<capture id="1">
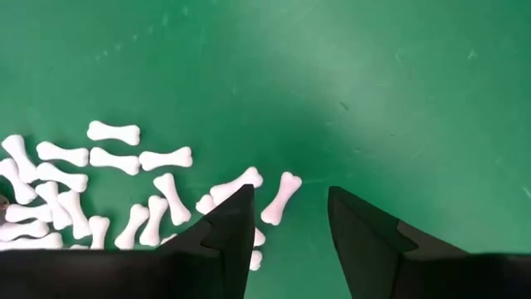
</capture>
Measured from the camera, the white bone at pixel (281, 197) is 12 centimetres away.
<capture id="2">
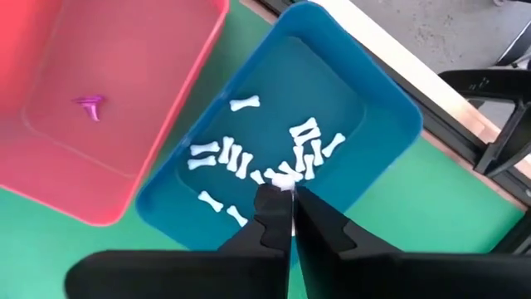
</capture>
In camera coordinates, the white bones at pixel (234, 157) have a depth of 23 centimetres.
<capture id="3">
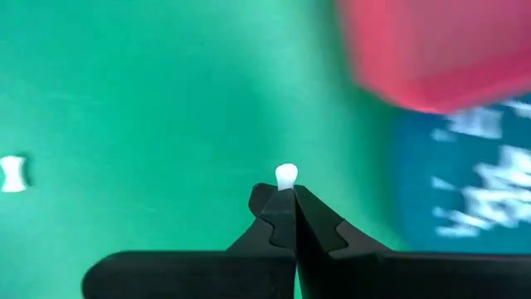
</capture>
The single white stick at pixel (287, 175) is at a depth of 11 centimetres.
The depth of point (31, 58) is 17 centimetres.
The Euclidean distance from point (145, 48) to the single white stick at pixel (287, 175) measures 13 centimetres.
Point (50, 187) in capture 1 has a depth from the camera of 14 centimetres.
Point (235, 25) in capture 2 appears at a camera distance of 21 centimetres.
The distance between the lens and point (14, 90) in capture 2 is 20 centimetres.
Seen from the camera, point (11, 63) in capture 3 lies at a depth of 17 centimetres.
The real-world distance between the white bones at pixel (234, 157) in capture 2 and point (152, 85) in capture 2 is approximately 9 centimetres.
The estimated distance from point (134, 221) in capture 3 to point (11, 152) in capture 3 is 9 centimetres.
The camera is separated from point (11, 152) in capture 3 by 18 centimetres.
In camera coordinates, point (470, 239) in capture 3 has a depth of 21 centimetres.
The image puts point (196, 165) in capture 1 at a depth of 13 centimetres.
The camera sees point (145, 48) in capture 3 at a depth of 17 centimetres.
